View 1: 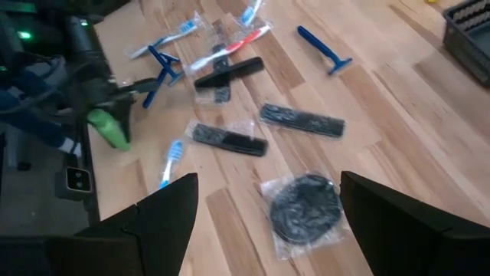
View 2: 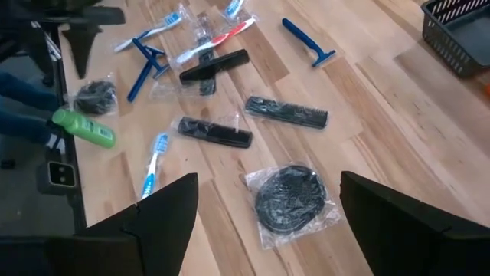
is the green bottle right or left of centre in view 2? left
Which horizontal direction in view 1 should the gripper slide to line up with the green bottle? left
